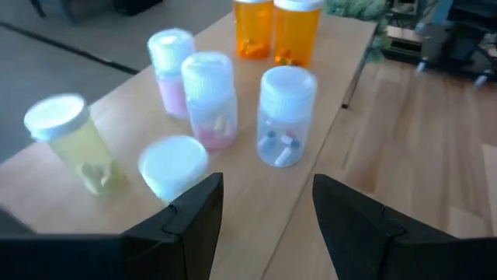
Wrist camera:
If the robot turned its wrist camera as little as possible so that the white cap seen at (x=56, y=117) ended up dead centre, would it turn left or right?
Left
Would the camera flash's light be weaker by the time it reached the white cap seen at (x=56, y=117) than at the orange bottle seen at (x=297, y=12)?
No
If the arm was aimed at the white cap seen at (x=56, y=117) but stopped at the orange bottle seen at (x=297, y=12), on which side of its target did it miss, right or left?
Right
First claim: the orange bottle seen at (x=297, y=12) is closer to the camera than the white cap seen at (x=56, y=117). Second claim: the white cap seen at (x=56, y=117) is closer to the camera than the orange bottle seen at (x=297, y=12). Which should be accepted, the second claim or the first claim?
The second claim
